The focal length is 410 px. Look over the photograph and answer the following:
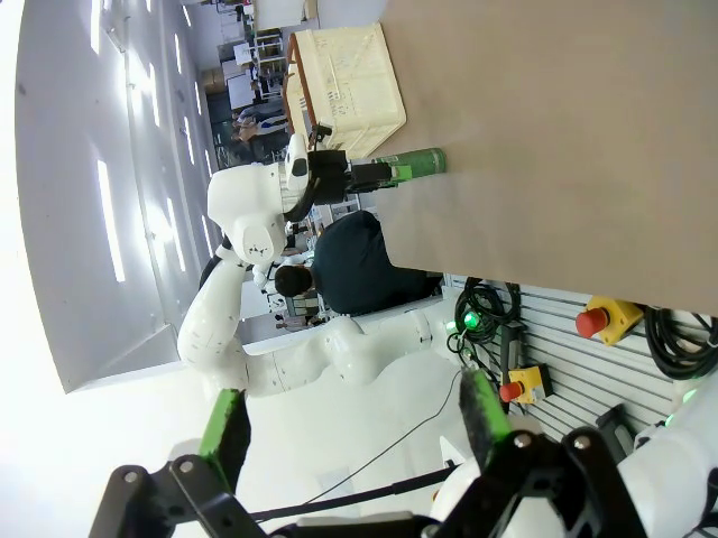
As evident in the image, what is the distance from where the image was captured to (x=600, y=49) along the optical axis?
304mm

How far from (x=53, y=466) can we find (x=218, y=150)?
523.9cm

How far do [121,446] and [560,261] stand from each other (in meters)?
2.438

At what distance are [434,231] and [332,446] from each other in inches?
55.46

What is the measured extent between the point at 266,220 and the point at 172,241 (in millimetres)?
4706

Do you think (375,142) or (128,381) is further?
(128,381)

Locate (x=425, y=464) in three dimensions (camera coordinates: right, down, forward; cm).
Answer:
(34.5, 95.5, 189.3)

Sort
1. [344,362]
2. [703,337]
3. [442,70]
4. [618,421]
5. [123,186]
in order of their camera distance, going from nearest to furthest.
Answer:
[703,337] → [618,421] → [442,70] → [344,362] → [123,186]

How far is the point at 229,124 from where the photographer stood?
5914 millimetres

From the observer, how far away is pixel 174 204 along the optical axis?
4998mm

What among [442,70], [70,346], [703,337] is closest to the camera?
[703,337]

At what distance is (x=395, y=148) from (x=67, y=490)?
2.842 meters

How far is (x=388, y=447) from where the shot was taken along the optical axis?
192.8 centimetres

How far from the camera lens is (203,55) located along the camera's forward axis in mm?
5611

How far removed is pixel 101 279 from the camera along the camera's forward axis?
9.147 feet

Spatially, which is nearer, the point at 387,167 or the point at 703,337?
the point at 703,337

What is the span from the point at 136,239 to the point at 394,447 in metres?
3.319

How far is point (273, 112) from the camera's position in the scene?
588.4 cm

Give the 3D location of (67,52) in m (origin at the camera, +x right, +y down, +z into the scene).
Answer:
(-2.428, -1.892, 2.339)

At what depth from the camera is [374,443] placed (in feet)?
6.262

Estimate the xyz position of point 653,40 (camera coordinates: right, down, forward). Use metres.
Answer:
(0.261, -0.210, 0.240)

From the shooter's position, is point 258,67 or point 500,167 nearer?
point 500,167

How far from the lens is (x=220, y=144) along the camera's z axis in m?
5.934
